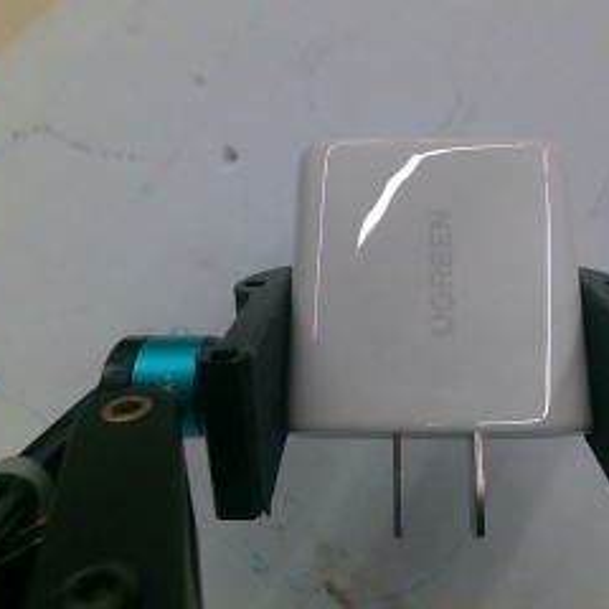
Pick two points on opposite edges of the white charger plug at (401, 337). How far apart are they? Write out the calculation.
Actual span ≈ 4.9 cm
Edges: (293, 337), (582, 337)
Apparent span = 582 − 293 = 289 px
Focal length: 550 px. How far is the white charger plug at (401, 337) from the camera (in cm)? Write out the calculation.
Depth = focal length × actual span ÷ apparent span = 550 × 4.9 ÷ 289 = 9.3 cm
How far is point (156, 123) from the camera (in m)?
0.177
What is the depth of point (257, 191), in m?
0.168
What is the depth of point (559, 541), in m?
0.134
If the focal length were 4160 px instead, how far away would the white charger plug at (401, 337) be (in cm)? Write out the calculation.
Depth = focal length × actual span ÷ apparent span = 4160 × 4.9 ÷ 289 = 70.5 cm
